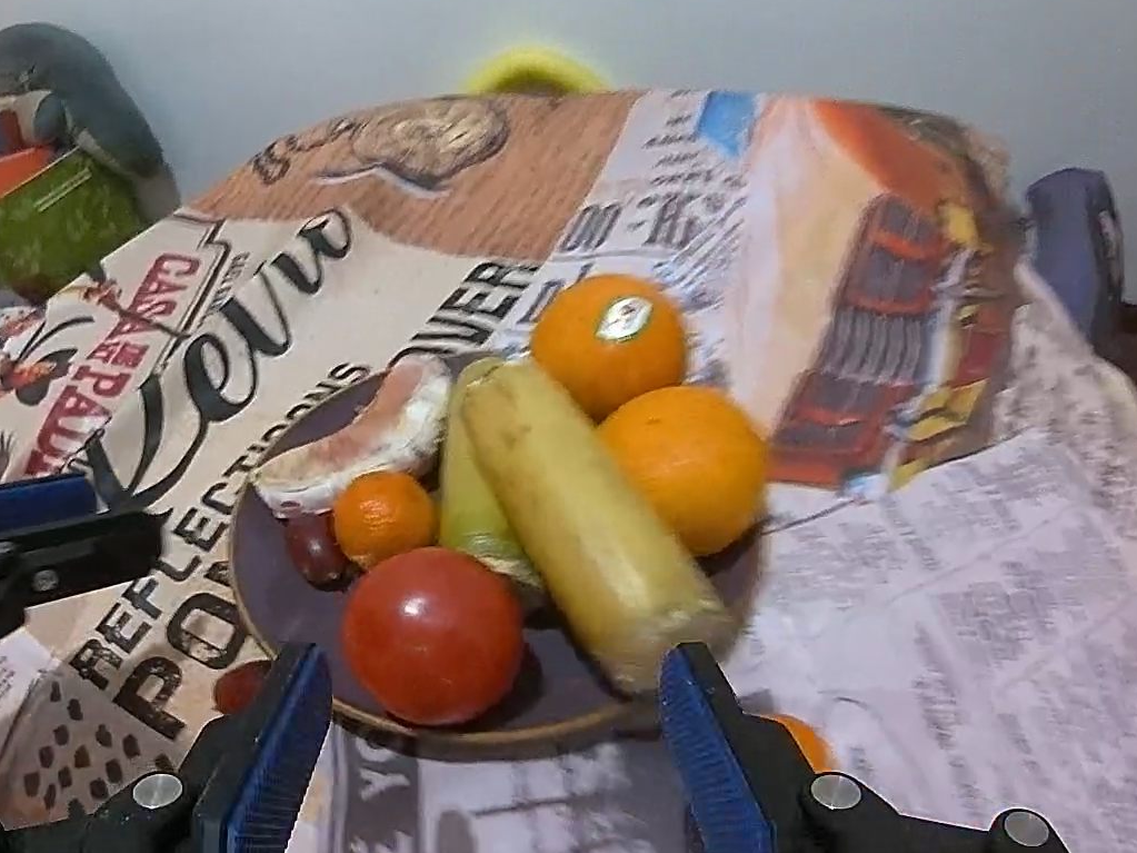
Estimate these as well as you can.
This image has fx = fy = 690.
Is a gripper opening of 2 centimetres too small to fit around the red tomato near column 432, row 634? yep
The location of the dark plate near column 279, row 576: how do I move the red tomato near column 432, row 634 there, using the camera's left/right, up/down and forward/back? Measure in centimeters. left by 6 centimetres, up by 1 centimetre and forward by 7 centimetres
